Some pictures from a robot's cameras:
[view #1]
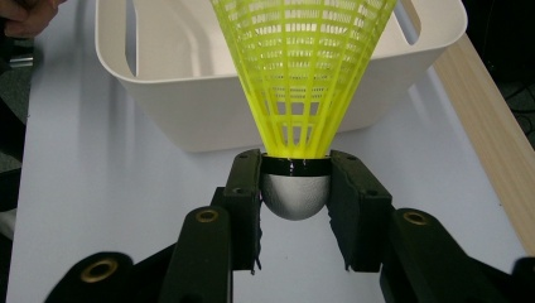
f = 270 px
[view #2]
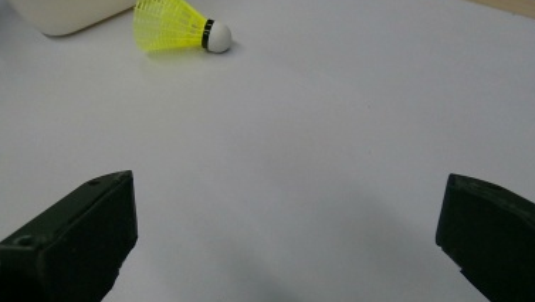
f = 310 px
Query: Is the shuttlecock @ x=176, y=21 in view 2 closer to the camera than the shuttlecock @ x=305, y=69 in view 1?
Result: No.
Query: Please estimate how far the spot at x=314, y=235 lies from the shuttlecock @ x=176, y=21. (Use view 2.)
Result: Approximately 0.217 m.
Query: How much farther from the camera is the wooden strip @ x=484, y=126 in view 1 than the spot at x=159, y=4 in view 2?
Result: 0.101 m.
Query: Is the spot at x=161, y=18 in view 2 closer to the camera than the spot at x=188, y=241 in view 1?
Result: No.
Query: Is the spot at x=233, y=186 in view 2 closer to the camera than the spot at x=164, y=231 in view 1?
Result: Yes.
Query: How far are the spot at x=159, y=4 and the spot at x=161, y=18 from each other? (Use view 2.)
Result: Approximately 0.012 m.
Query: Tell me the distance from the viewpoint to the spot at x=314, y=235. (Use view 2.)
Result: Approximately 0.172 m.
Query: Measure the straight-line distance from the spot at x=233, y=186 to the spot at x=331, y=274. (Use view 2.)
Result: Approximately 0.077 m.
